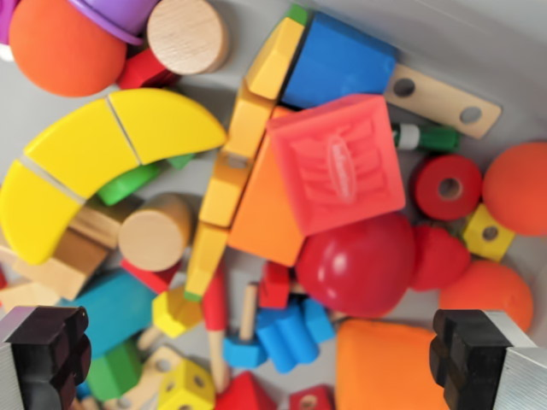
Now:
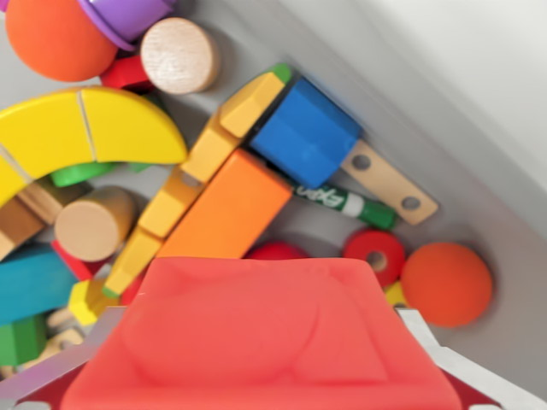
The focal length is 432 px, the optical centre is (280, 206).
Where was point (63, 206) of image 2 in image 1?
[121, 223]
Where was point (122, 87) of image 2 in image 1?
[142, 85]
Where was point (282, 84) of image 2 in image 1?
[301, 26]
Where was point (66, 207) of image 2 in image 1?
[124, 222]
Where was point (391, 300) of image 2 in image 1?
[479, 225]
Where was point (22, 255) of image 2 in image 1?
[97, 285]
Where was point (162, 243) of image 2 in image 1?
[229, 232]
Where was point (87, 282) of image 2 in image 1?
[165, 293]
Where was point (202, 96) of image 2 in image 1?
[221, 73]
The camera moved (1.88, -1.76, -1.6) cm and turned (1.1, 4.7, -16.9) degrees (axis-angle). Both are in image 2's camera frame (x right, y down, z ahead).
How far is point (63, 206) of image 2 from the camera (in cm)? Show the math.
In image 1: (121, 223)
Lens distortion: small
Corrected for the turn = (121, 223) rotated by (-1.1, -4.7, 16.9) degrees = (81, 178)
Disparity in y = 178 - 206 = -28 px
Pixels from centre = 178 - 206 = -28 px
Depth = (focal length · move down - pixels from centre · move ahead) / disparity = (432 · (-1.76) - (-28) · (-1.6)) / (-28) = (-760.32 - 44.8) / (-28) = -805.12 / (-28) = 28.8 cm
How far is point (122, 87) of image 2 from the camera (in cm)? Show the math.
In image 1: (142, 85)
Lens distortion: small
Corrected for the turn = (142, 85) rotated by (-1.1, -4.7, 16.9) degrees = (145, 50)
Disparity in y = 50 - 87 = -37 px
Pixels from centre = 50 - 206 = -156 px
Depth = (focal length · move down - pixels from centre · move ahead) / disparity = (432 · (-1.76) - (-156) · (-1.6)) / (-37) = (-760.32 - 249.6) / (-37) = -1009.92 / (-37) = 27.3 cm
